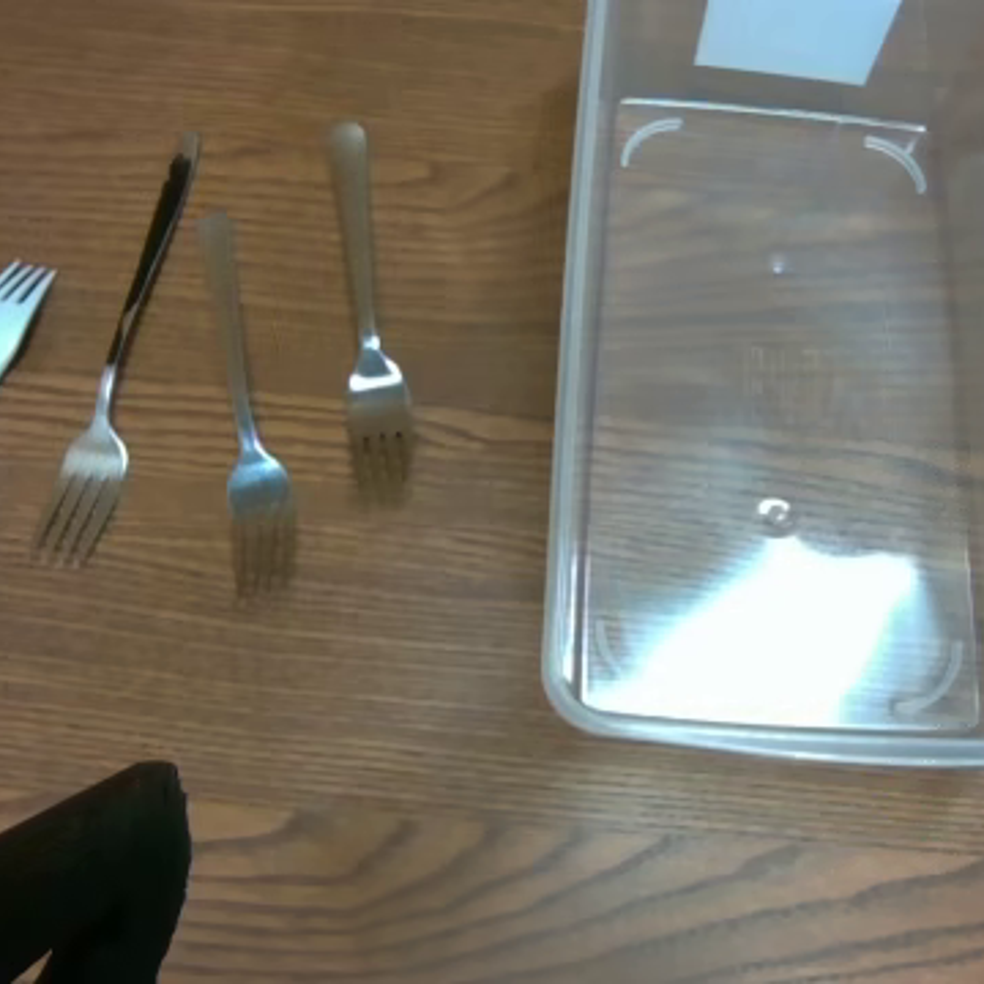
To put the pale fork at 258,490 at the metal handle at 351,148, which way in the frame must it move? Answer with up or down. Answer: up
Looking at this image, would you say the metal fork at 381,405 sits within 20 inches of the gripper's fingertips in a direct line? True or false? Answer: True.
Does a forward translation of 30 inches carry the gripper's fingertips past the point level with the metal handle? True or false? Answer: True.
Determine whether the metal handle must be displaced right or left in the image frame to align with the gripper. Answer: right
